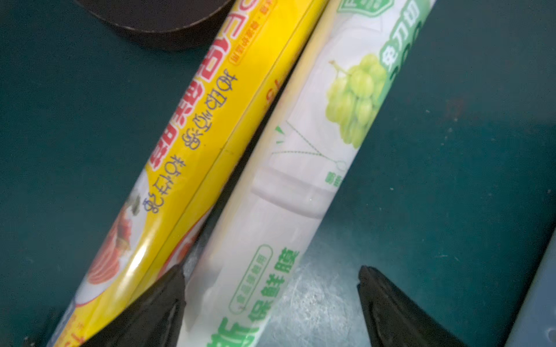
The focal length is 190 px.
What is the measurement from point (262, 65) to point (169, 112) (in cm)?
7.2

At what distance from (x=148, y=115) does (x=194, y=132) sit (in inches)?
2.39

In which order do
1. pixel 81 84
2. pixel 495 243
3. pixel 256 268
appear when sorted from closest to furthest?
pixel 256 268, pixel 81 84, pixel 495 243

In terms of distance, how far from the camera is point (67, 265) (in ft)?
0.408

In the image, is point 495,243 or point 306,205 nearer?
point 306,205

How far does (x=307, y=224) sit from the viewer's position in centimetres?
8.8

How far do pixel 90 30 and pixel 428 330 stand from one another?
0.696 ft

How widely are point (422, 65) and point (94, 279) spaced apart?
0.217 m

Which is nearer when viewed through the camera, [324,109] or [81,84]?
[324,109]

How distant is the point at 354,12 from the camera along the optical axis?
0.271 feet

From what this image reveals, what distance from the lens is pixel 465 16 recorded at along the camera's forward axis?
13.2cm

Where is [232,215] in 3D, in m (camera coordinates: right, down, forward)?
(-0.018, 0.019, 0.085)

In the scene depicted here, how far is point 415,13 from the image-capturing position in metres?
0.085

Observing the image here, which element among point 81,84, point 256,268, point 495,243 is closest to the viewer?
point 256,268

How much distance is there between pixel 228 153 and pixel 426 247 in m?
0.151

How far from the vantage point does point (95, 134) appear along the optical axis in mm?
121

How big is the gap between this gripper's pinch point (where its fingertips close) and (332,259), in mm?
56

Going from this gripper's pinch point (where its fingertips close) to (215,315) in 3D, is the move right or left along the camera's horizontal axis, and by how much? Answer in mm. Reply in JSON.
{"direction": "left", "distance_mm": 25}

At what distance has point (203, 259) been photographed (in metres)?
0.088

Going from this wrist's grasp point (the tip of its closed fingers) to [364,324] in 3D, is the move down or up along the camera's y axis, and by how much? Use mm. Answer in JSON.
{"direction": "down", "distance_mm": 53}

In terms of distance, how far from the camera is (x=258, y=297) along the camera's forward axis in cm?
8.3

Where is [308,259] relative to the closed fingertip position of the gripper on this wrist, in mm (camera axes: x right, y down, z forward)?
(23, 8, 38)

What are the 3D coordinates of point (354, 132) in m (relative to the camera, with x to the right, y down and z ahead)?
(0.035, -0.015, 0.086)

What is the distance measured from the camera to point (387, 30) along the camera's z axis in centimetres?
8.3

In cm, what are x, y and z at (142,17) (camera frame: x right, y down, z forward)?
(-6.9, -7.4, 10.2)

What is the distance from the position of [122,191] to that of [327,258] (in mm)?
141
